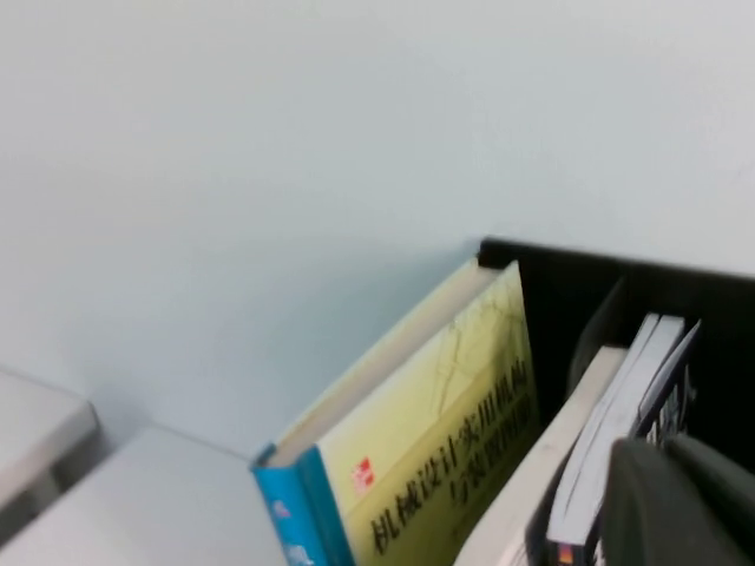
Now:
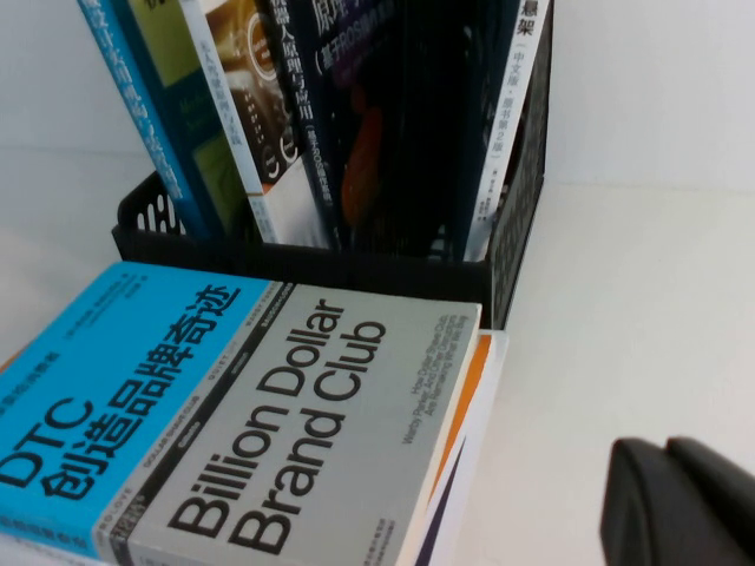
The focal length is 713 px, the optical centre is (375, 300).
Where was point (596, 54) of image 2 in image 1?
out of view
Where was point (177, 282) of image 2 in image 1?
out of view
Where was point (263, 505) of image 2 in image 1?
out of view
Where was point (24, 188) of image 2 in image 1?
[190, 509]
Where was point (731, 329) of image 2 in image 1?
out of view
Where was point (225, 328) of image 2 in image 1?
out of view
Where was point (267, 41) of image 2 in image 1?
out of view
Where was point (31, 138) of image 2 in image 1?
[208, 419]
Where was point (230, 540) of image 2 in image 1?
out of view
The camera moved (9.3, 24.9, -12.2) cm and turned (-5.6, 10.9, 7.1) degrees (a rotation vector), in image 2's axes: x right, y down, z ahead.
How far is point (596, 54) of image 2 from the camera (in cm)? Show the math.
In image 1: out of view, so can't triangulate
Depth ≈ 56.5 cm
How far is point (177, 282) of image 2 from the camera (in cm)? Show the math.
In image 1: out of view, so can't triangulate
Depth ≈ 43.1 cm
